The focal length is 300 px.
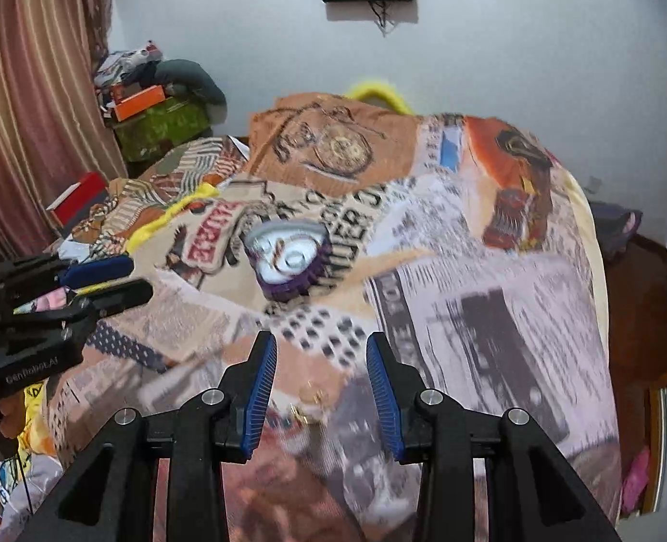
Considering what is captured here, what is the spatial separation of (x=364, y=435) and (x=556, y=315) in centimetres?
23.3

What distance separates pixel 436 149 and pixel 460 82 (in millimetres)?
749

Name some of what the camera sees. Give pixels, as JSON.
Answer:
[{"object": "striped curtain", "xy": [14, 94]}]

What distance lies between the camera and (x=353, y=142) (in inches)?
24.06

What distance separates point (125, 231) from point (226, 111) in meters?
1.168

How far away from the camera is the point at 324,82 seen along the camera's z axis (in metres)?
1.247

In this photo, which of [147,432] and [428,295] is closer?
[147,432]

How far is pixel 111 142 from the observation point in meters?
1.293

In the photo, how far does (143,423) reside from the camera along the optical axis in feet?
0.204

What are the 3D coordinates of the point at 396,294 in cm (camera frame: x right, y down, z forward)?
(5.6, 2.1, 26.1)

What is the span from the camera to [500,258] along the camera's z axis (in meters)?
0.317

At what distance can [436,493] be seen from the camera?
1.78 inches

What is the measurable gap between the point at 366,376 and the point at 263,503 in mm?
117

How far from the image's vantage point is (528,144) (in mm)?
530

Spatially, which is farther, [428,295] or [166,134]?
[166,134]

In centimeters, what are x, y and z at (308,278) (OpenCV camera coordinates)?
(-2.7, 0.8, 31.7)

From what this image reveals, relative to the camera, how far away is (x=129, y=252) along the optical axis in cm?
46.9
